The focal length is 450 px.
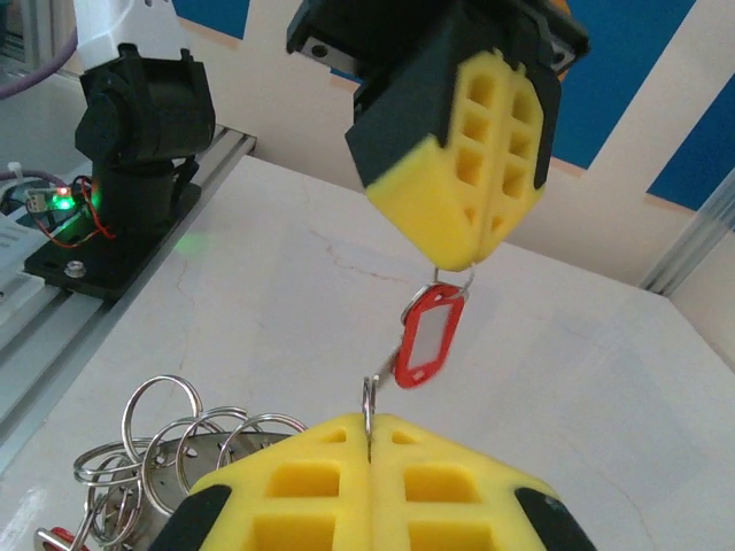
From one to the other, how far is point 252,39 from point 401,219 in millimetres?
574

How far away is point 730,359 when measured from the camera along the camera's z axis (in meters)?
0.635

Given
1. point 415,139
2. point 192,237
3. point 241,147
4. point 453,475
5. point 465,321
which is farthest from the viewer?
point 241,147

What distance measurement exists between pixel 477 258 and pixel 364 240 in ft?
1.342

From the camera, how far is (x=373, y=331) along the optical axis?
16.17 inches

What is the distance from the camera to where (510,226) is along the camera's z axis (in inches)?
5.65

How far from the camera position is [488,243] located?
5.44 inches

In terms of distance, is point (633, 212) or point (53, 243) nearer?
point (53, 243)

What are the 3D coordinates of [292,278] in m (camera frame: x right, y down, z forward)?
(-0.070, 0.003, 0.432)

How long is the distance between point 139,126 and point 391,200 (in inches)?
9.95

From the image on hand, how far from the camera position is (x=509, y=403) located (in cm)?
39.4

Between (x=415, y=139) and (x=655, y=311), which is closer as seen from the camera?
(x=415, y=139)

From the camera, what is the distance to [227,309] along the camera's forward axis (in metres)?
0.368

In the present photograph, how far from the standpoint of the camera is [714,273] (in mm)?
708

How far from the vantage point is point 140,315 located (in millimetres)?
333

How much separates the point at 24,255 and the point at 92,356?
11.7 cm

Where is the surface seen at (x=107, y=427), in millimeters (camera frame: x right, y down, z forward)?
(-148, 88, 257)

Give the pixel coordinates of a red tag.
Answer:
(428,336)
